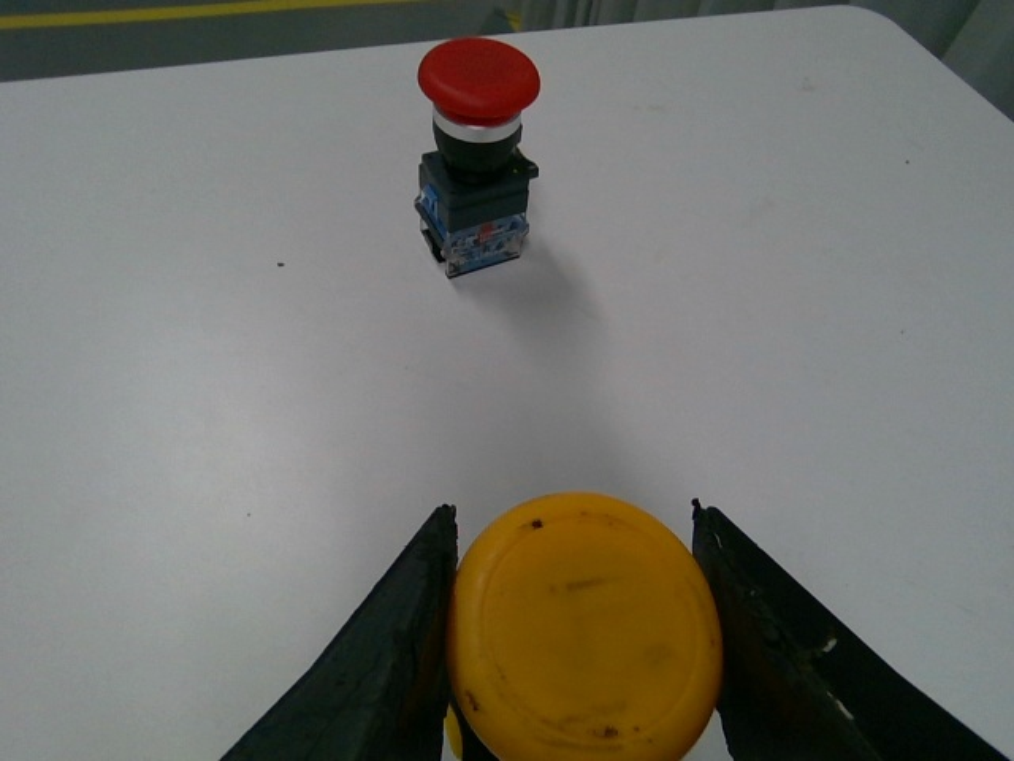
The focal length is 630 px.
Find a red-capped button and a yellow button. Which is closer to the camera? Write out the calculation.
Red-capped button: pixel (480, 80), depth ~ 19.0 cm
Yellow button: pixel (587, 641), depth ~ 7.8 cm
Comparison: 7.8 < 19.0
Closer to the camera: yellow button
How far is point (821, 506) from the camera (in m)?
0.208
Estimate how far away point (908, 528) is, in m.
0.207
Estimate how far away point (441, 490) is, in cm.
19.7
